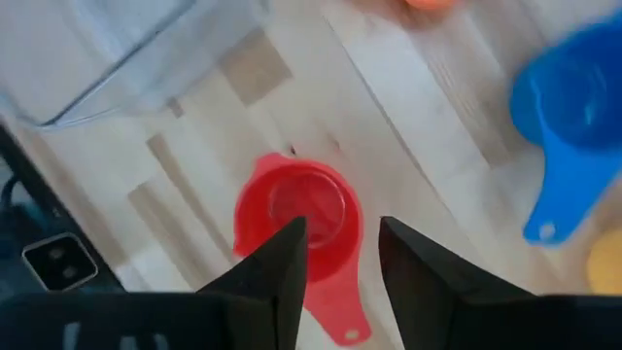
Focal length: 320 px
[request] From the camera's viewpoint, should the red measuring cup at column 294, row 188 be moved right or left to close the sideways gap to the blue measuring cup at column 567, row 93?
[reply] right
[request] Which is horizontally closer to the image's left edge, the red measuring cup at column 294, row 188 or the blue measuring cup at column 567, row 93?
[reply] the red measuring cup
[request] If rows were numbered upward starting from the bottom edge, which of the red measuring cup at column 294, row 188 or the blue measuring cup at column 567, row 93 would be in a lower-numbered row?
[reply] the red measuring cup
